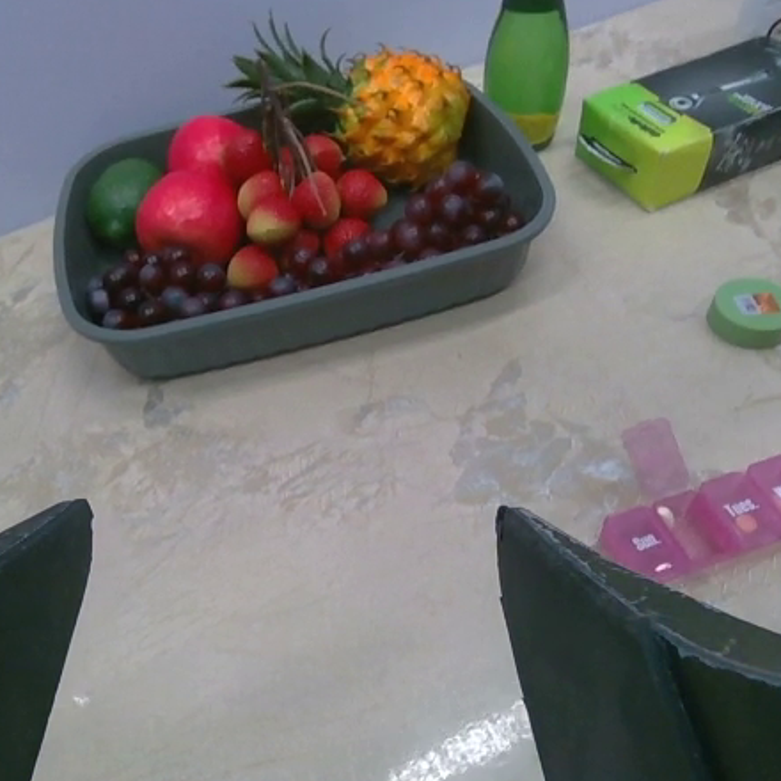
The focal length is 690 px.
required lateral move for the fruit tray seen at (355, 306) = Right
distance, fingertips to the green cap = 41.8 centimetres
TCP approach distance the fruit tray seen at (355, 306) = 27.5 centimetres
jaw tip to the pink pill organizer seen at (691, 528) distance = 29.0 centimetres
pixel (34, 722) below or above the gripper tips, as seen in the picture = Below
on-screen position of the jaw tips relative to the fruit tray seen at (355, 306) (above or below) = Below
